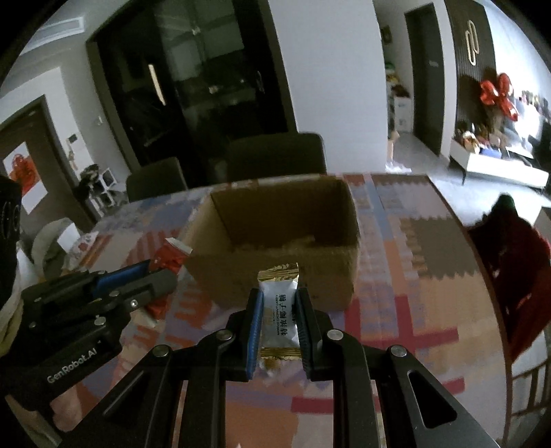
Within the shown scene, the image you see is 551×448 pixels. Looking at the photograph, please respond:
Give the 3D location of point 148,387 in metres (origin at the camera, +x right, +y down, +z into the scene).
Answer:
(-0.042, 0.049, 0.046)

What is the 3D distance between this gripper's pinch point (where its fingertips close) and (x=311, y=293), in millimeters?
160

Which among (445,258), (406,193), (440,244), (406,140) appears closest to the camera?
(445,258)

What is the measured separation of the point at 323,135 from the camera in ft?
4.04

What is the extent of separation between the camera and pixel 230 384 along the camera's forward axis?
0.839ft

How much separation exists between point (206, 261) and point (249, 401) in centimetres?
21.0

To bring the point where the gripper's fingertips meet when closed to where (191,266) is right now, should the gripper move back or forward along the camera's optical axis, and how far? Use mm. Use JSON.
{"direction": "forward", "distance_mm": 142}

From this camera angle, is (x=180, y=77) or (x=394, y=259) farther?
(x=180, y=77)

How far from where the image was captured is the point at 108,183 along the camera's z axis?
1569 mm

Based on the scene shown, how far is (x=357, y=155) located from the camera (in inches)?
50.81

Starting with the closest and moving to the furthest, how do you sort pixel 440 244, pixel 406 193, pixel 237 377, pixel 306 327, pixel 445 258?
pixel 237 377 < pixel 306 327 < pixel 445 258 < pixel 440 244 < pixel 406 193

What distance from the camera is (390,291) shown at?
315 mm

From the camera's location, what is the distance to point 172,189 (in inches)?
32.78

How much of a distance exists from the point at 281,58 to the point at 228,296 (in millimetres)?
1263

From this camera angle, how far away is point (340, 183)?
1.012 ft

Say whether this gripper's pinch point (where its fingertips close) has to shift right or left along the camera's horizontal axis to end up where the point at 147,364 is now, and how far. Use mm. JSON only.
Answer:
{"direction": "left", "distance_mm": 48}

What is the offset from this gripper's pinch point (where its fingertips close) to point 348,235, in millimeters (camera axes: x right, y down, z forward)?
(100, -39, 168)

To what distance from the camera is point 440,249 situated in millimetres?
342

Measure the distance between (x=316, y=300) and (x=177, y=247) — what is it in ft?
0.70

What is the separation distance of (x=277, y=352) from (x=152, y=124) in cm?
201.7

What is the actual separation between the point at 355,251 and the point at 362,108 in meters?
1.24

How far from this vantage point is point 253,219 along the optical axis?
0.38m

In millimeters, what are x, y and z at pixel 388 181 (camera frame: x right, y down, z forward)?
(318, -163, 540)

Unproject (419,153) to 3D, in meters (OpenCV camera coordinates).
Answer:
(1.798, -1.072, 2.125)

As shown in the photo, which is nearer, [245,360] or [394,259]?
[245,360]

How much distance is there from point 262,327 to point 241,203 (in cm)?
28.0

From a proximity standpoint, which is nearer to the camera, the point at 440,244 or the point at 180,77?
the point at 440,244
